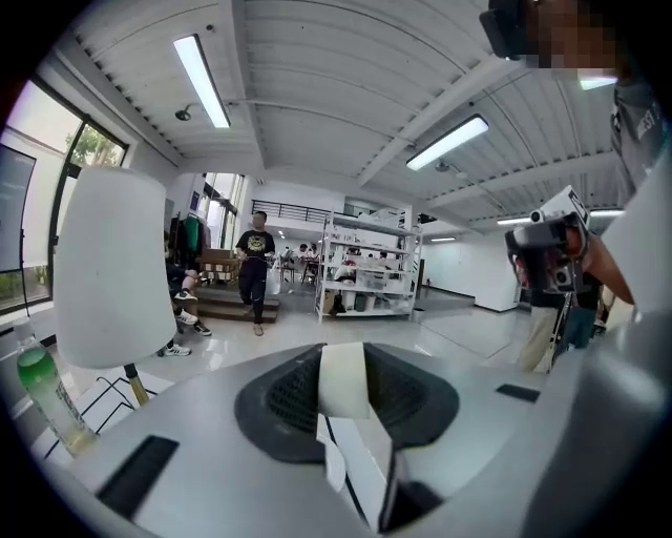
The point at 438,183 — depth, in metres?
2.691

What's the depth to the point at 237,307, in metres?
2.443

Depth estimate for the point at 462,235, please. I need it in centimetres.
527.2

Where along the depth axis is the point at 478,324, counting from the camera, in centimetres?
294.6

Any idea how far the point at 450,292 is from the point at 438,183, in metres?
4.905

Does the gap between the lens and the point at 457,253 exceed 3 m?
Yes

